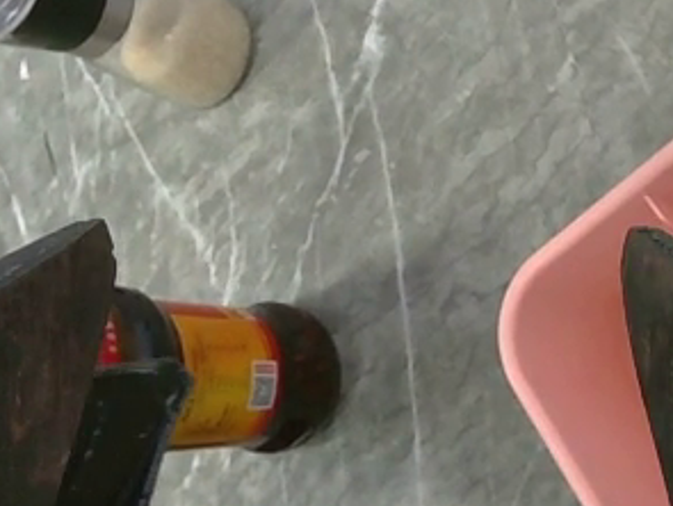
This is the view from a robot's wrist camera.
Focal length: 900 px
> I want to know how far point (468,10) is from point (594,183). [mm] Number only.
102
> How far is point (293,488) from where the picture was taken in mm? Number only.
423
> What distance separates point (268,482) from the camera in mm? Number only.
432
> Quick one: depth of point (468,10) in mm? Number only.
391
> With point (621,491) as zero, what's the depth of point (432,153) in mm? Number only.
138
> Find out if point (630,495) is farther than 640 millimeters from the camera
nope
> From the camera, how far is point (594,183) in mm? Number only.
346
